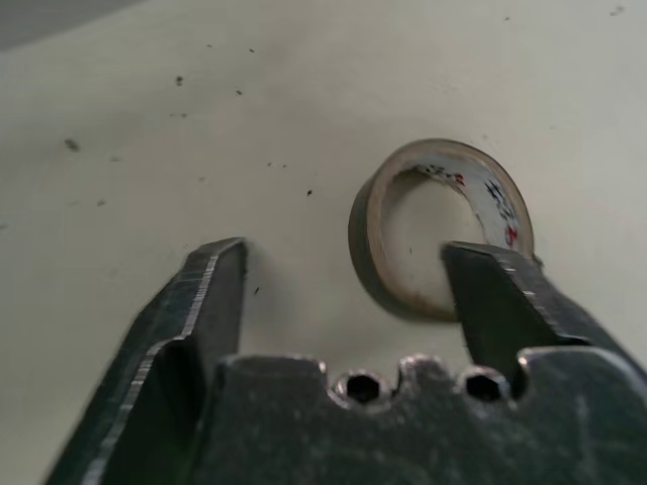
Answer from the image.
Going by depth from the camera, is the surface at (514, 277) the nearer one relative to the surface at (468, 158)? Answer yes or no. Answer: Yes
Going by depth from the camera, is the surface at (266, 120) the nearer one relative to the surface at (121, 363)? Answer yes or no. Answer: No
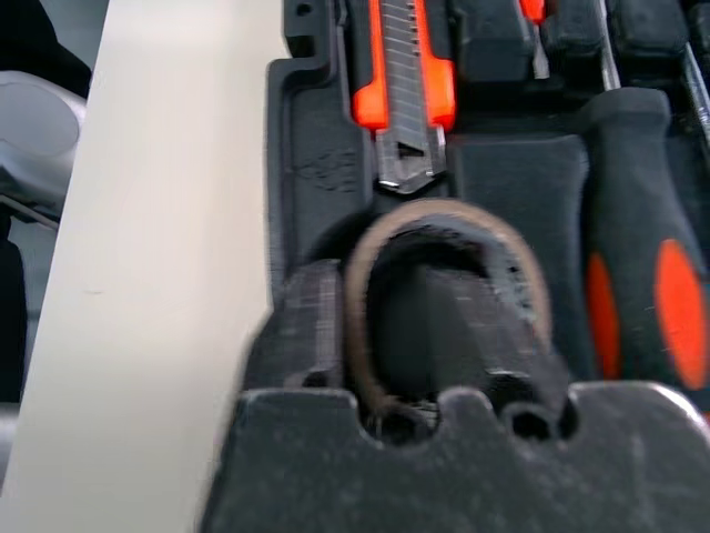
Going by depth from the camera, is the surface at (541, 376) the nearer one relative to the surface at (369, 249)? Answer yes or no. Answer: Yes
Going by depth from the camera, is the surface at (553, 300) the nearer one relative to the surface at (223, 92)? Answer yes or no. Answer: Yes
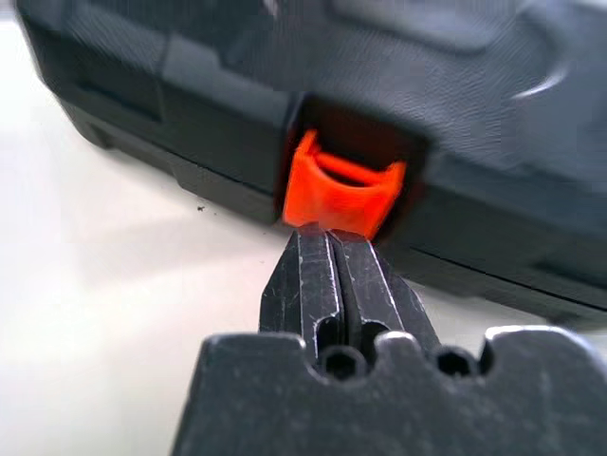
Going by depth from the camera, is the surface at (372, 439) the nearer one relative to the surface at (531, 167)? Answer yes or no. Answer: Yes
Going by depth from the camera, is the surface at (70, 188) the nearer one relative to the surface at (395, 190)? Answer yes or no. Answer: No
